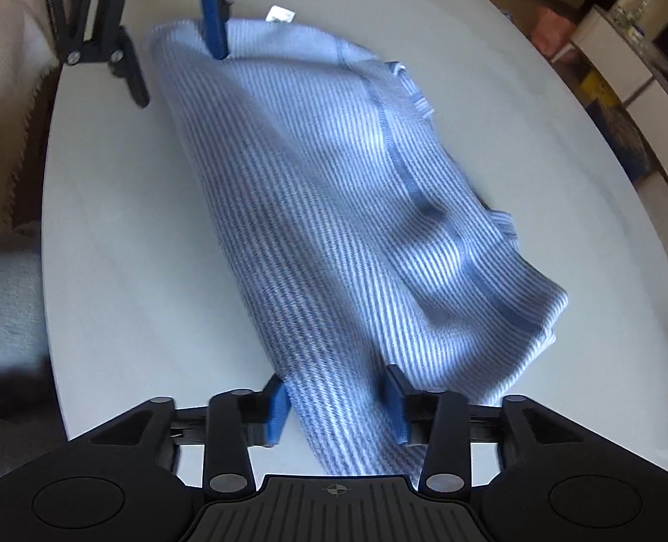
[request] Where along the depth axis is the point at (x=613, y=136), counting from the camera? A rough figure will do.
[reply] 0.88 m
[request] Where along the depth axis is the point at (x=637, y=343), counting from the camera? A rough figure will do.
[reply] 0.27 m
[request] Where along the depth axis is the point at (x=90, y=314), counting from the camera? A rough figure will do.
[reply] 0.18 m
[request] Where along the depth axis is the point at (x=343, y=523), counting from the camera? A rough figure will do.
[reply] 0.05 m
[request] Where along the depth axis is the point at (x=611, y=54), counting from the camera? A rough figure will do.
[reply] 1.06 m
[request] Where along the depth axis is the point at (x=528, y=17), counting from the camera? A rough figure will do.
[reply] 1.57 m
